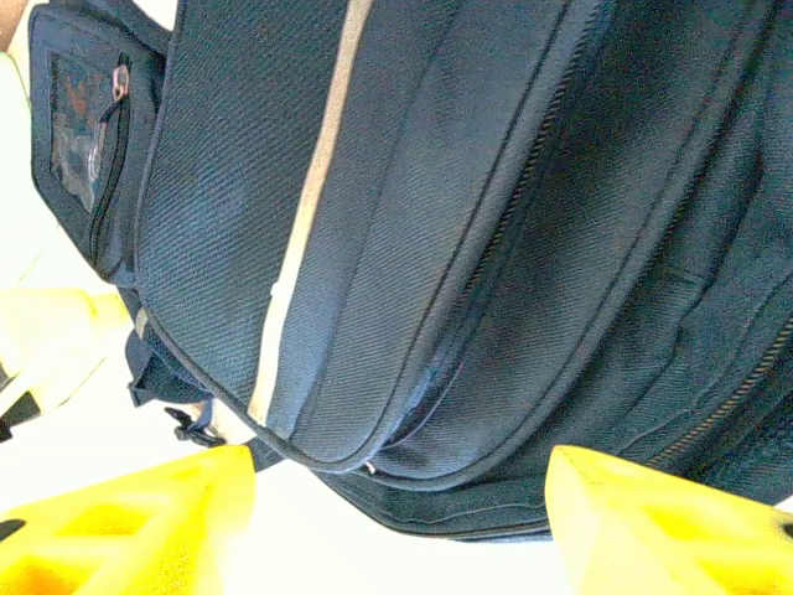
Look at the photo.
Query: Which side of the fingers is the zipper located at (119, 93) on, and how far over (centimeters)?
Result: 13.8 cm left
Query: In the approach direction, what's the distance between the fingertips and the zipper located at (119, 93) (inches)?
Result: 7.3 in
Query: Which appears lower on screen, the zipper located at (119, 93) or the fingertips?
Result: the fingertips
